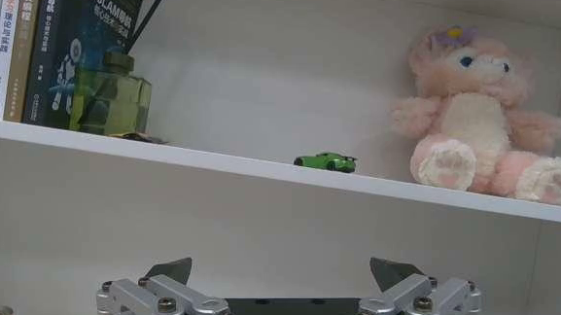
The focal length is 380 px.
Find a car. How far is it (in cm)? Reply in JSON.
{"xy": [324, 161], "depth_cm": 47.2}
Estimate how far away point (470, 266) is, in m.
0.69
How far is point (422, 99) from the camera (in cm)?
57.5
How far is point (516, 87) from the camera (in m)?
0.57
